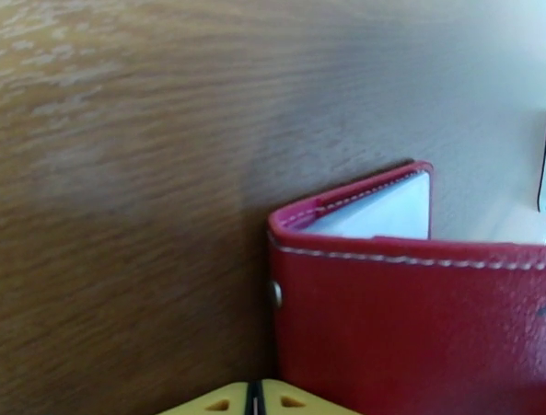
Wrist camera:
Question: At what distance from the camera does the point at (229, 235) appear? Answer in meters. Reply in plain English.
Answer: That's 0.078 metres.

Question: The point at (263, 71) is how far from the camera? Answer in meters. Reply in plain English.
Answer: Roughly 0.075 metres from the viewpoint.

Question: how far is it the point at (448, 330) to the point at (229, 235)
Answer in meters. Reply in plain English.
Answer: My estimate is 0.047 metres.

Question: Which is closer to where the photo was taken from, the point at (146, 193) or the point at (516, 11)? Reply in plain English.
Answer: It's the point at (146, 193).

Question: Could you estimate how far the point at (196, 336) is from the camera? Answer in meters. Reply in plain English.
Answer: It's about 0.077 metres away.

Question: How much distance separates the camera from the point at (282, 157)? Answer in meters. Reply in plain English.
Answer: 0.083 metres.

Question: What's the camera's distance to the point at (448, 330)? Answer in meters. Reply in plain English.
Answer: That's 0.063 metres.

